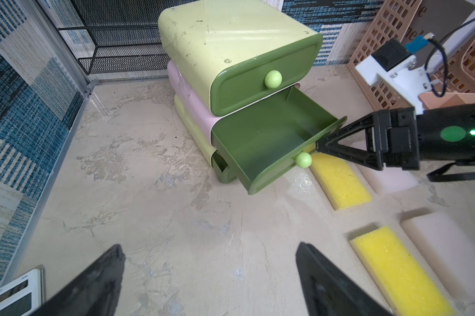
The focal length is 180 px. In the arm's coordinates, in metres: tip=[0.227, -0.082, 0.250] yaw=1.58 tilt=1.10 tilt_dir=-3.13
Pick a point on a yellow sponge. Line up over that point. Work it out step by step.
Yellow sponge: pixel (412, 294)
Spot straight below the gripper: (213, 279)
Error right in the image ≈ 0.296 m
Error up in the image ≈ -0.019 m
Image right, in the arm's axes = (cos(yaw), sin(yaw)) = (cos(1.58), sin(1.58)) = (-0.009, 1.000)
Image up, in the arm's axes = (-sin(yaw), cos(yaw)) = (-1.000, -0.009)
Move = error right · image right + error up · image up = 0.296 · (-0.009, 1.000) + (-0.019) · (-1.000, -0.009) = (0.016, 0.296) m
Goal = tip + move = (0.227, -0.082) + (0.016, 0.296) = (0.243, 0.214) m
Length of the move = √(0.016² + 0.296²) = 0.296 m
Lined up before the move (within 0.02 m)? 0.296 ≥ 0.02, so no
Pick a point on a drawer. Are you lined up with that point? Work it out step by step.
Drawer: pixel (238, 88)
Spot straight below the gripper: (213, 279)
Error right in the image ≈ 0.033 m
Error up in the image ≈ 0.189 m
Image right, in the arm's axes = (cos(yaw), sin(yaw)) = (cos(1.58), sin(1.58)) = (-0.009, 1.000)
Image up, in the arm's axes = (-sin(yaw), cos(yaw)) = (-1.000, -0.009)
Move = error right · image right + error up · image up = 0.033 · (-0.009, 1.000) + 0.189 · (-1.000, -0.009) = (-0.189, 0.031) m
Goal = tip + move = (0.227, -0.082) + (-0.189, 0.031) = (0.038, -0.051) m
Length of the move = √((-0.189)² + 0.031²) = 0.192 m
Lined up (within 0.02 m)? 0.192 ≥ 0.02, so no
